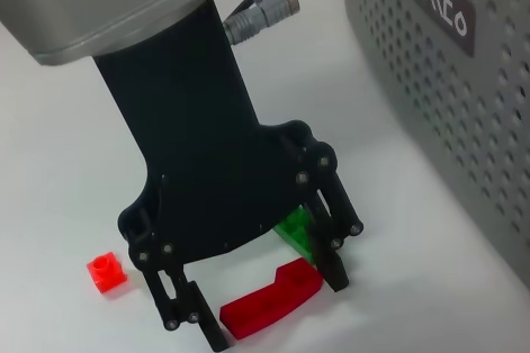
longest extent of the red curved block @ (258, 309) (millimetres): 48
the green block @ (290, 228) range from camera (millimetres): 330
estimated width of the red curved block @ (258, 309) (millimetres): 16
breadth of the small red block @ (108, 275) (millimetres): 16
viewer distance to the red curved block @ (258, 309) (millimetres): 309
